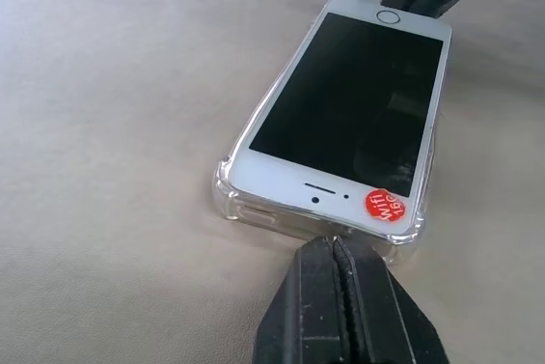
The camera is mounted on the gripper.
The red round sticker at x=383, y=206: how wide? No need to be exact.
0.01 meters
